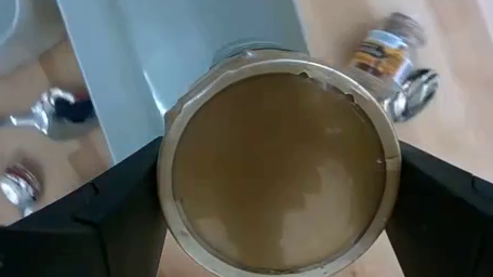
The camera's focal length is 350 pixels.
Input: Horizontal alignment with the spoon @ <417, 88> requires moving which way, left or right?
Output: Right.
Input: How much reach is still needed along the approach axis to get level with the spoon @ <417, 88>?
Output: Approx. 16.7 centimetres.
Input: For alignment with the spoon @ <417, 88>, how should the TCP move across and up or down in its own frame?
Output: 12.7 centimetres right / 3.6 centimetres down.
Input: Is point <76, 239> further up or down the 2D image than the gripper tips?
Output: Down.
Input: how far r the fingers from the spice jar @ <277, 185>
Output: Approx. 2.6 centimetres.
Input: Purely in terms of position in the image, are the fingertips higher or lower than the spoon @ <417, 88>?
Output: Lower.
